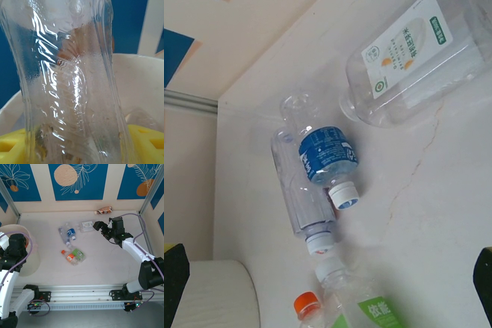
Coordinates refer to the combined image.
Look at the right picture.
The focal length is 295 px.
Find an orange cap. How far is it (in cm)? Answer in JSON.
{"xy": [307, 303], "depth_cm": 35.6}
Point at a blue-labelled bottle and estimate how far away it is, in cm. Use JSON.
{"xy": [325, 157], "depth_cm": 33.0}
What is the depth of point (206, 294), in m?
0.46
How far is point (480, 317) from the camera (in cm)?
23.4
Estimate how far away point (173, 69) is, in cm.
66.1
